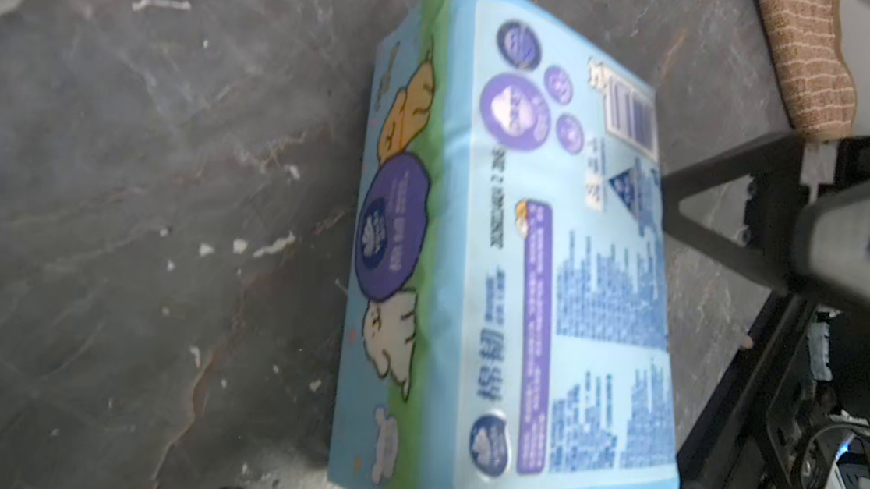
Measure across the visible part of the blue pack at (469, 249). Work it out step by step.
Physical span ≈ 10.1 cm
Edge pixels: (352, 257), (661, 238)
Span in pixels = √((661 − 352)² + (257 − 238)²) = 310 px
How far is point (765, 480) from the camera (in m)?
0.298
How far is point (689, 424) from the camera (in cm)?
26.5
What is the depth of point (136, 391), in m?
0.133
